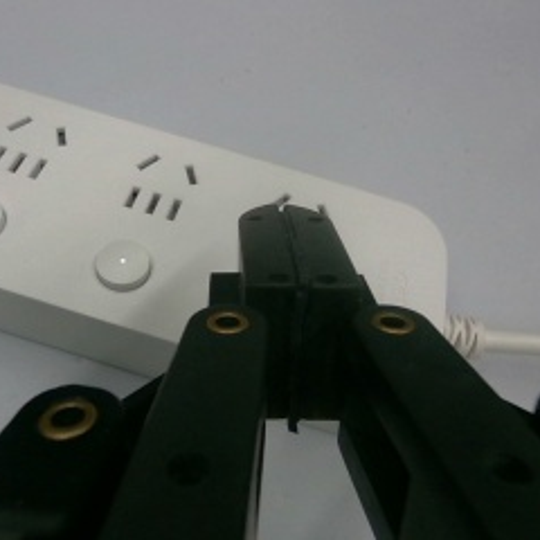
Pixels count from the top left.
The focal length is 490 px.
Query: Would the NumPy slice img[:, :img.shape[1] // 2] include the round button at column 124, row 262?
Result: yes
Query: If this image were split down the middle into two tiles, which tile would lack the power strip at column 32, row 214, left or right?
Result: right
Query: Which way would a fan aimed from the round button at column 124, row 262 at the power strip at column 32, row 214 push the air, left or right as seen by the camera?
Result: left
